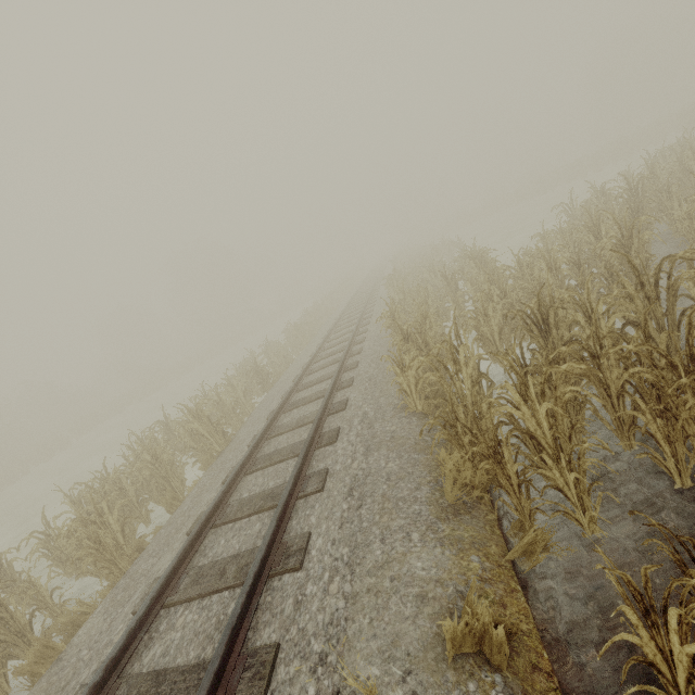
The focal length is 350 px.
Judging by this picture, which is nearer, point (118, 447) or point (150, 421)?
point (118, 447)

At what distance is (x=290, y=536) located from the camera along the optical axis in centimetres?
429

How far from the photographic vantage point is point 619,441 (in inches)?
170

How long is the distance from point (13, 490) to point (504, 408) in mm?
34020

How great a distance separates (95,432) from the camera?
3278 centimetres

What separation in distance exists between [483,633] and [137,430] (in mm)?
27307

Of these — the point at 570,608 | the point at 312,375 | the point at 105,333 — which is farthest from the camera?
the point at 105,333

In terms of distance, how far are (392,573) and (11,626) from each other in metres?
6.23

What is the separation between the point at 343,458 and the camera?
218 inches

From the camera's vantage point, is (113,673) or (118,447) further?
(118,447)

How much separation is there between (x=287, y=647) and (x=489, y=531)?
2320 millimetres

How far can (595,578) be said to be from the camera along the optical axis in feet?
10.2

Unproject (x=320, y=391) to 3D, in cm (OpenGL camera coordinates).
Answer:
(-68, -113, -895)

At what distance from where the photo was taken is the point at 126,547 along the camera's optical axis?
6578 millimetres

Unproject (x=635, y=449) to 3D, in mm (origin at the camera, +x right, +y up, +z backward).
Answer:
(3384, -1192, -4078)

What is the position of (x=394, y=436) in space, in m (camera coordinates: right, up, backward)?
(0.78, -1.45, -5.71)

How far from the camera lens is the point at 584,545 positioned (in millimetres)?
3391

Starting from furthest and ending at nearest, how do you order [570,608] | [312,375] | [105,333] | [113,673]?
[105,333]
[312,375]
[113,673]
[570,608]

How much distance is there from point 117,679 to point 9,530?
19.0 metres

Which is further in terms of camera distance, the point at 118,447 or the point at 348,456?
the point at 118,447

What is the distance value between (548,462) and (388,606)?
6.48 ft

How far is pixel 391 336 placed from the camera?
974cm

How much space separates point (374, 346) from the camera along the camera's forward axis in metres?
10.9
